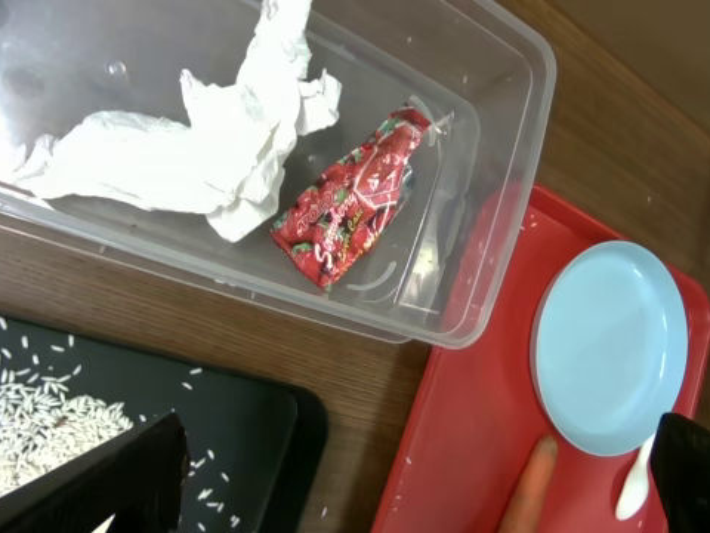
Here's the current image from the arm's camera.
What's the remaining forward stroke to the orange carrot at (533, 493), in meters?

0.193 meters

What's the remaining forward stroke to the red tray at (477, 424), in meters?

0.210 meters

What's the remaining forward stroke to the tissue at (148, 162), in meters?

0.175 meters

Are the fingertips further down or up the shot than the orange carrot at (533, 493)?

Up

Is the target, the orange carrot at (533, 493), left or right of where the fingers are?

Right

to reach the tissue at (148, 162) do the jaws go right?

No

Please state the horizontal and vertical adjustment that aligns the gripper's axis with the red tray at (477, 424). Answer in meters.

Right: 0.041 meters and down: 0.199 meters

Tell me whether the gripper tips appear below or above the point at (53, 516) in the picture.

Above

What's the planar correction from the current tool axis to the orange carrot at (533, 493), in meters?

Right: 0.088 meters and down: 0.258 meters

